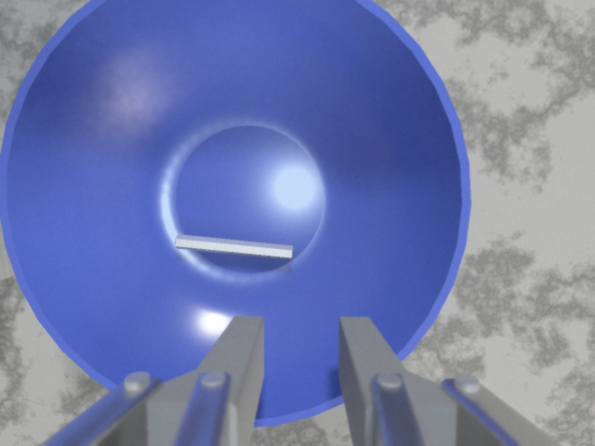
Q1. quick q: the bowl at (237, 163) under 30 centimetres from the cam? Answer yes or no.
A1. Yes

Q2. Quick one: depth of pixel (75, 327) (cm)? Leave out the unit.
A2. 13.4

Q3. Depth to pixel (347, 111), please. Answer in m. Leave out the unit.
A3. 0.150

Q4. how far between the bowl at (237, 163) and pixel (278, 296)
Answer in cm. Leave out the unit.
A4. 6.1

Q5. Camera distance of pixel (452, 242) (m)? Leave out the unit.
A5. 0.126

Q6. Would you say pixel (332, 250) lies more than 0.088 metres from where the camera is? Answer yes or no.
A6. Yes

